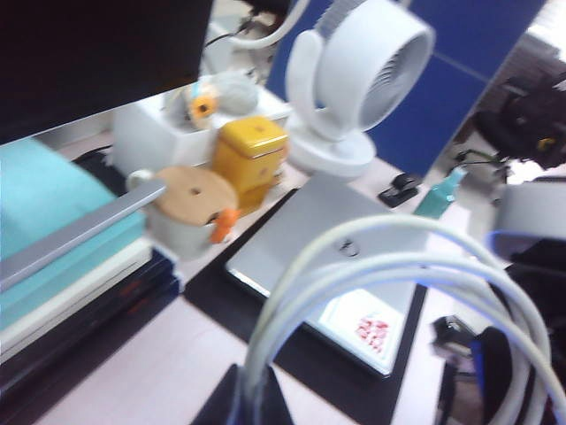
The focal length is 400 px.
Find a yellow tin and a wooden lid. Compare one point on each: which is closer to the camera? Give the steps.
Yellow tin: pixel (249, 150), depth ≈ 50.3 cm
Wooden lid: pixel (190, 213), depth ≈ 44.6 cm
Compare the depths: 44.6 < 50.3
Answer: wooden lid
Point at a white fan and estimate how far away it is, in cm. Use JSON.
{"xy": [363, 80], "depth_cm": 61.7}
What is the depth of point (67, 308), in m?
0.340
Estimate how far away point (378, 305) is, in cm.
52.0
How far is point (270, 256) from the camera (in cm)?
52.1
